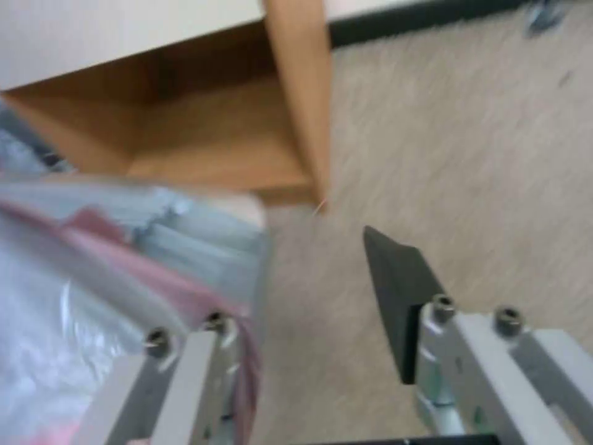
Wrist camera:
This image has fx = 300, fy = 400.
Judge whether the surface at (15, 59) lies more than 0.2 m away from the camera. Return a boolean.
True
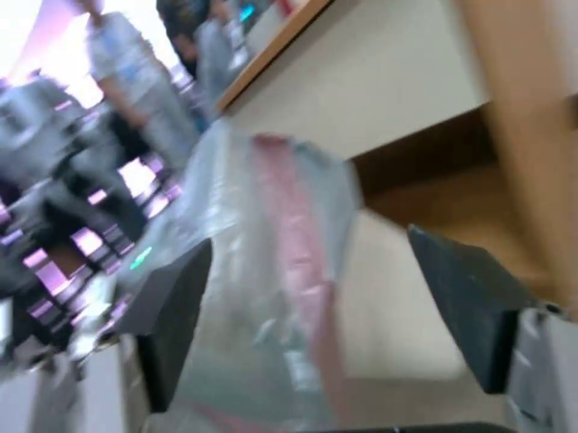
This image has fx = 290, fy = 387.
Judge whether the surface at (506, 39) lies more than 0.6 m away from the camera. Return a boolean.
False
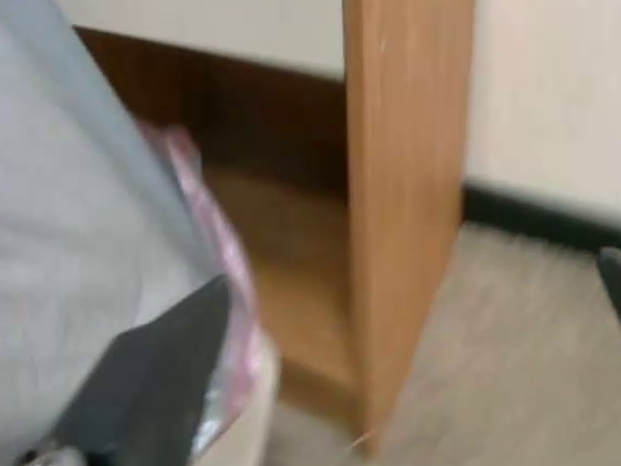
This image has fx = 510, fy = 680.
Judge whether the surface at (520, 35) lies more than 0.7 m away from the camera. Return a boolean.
False
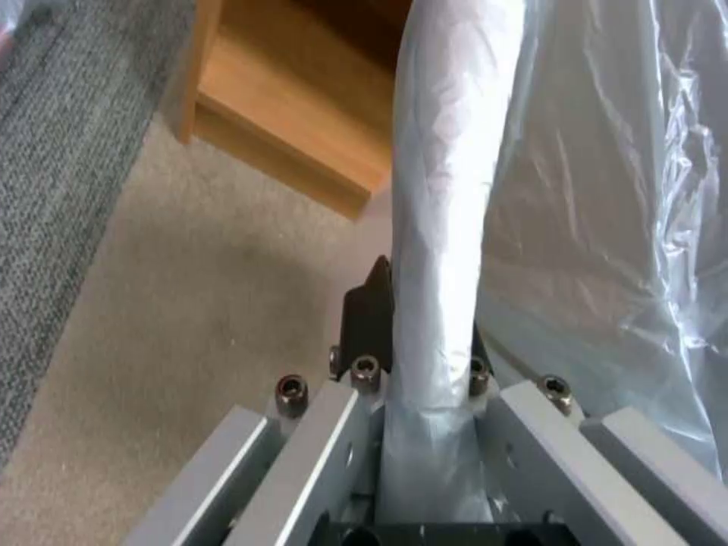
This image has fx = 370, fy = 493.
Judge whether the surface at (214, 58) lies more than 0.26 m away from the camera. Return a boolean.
True
